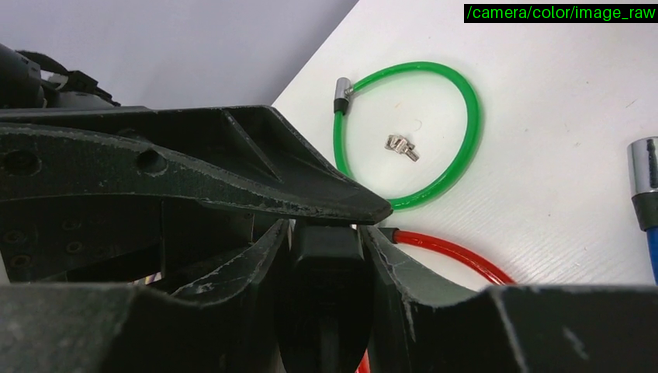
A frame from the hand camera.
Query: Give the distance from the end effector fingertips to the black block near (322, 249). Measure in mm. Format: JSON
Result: {"result_mm": 50}
